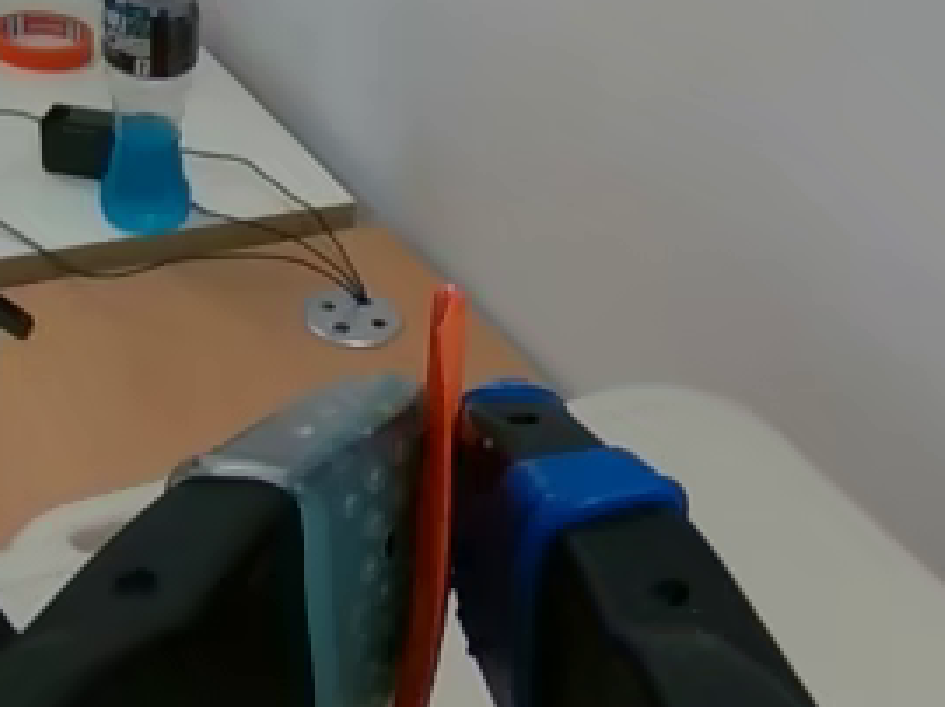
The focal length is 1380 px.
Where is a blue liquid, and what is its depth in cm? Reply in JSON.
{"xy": [148, 190], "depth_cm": 107.3}
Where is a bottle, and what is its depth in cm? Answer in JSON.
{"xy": [148, 5], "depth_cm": 97.2}
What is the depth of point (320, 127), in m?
1.23
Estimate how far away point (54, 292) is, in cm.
101.1
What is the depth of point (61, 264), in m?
1.03
